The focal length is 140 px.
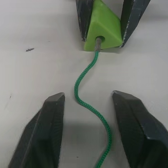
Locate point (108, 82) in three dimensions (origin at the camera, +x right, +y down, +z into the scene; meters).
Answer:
(0.018, -0.001, 0.106)

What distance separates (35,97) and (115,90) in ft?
0.186

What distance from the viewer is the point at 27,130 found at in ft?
0.208

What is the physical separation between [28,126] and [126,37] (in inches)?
3.51

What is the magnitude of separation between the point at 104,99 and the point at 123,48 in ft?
0.160

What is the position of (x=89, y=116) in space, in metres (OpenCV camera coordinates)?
(0.004, 0.022, 0.096)

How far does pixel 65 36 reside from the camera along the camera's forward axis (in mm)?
125

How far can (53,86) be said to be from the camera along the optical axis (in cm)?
10.0

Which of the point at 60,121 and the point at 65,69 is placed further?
the point at 65,69

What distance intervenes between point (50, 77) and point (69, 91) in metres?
0.019

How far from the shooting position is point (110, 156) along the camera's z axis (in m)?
0.085

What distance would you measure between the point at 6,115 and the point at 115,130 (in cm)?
7.8

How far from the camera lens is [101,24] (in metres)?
0.095

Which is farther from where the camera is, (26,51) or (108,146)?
(26,51)

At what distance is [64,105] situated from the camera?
0.098 m

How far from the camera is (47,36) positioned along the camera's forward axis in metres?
0.125

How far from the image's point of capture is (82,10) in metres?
0.099

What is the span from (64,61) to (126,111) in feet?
0.210

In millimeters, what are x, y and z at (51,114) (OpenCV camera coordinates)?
(-16, 15, 69)

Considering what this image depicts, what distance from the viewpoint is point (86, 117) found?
0.312 feet
